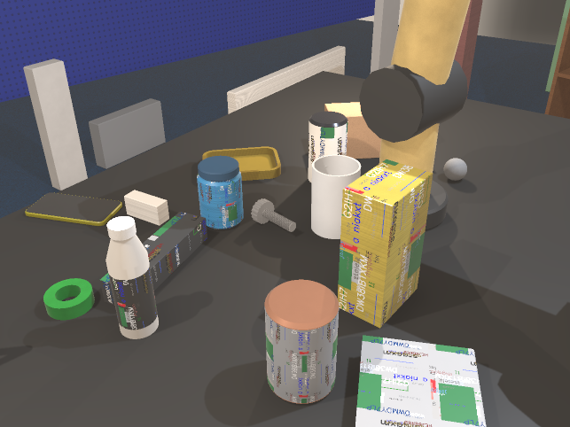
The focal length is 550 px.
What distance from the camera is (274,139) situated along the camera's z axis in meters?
1.160

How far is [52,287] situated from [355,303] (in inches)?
15.36

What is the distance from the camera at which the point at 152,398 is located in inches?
23.19

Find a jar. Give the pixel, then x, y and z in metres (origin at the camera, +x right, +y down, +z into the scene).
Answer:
(220, 191), at (-0.097, -0.033, 0.824)

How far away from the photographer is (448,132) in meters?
1.181

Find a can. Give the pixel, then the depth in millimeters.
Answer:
[301, 340], 532 millimeters

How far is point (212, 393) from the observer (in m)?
0.594

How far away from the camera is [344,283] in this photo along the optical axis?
683 mm

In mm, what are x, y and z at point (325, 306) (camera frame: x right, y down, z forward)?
(40, 91, 547)

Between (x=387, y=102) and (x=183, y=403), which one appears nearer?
(x=183, y=403)

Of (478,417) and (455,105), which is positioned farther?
(455,105)

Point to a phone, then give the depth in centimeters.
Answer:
(74, 209), 90.6 centimeters

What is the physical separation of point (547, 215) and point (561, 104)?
1.439 meters

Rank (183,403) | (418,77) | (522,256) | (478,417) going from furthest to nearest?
1. (522,256)
2. (418,77)
3. (183,403)
4. (478,417)

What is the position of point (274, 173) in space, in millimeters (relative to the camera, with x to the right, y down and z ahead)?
(-20, -74, 1006)

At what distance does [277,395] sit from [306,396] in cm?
3.2

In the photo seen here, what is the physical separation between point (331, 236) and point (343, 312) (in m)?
0.164

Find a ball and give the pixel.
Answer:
(455,169)

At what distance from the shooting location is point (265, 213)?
86.2 cm

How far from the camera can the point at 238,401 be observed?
0.585m

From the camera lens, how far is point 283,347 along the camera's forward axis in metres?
0.544
